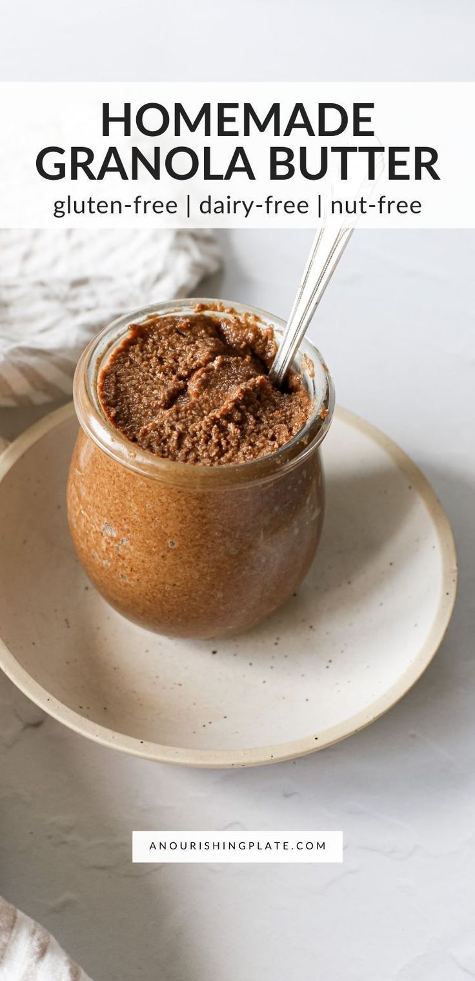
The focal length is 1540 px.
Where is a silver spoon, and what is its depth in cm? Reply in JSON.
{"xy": [310, 295], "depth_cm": 41.6}
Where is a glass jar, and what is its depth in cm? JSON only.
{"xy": [194, 508], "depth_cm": 41.9}
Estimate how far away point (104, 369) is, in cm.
43.7
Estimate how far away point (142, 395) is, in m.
0.431
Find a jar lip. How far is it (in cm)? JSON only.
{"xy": [188, 470], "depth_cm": 40.9}
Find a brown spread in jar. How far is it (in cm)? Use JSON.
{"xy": [201, 389], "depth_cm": 42.8}
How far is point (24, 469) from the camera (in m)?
0.490
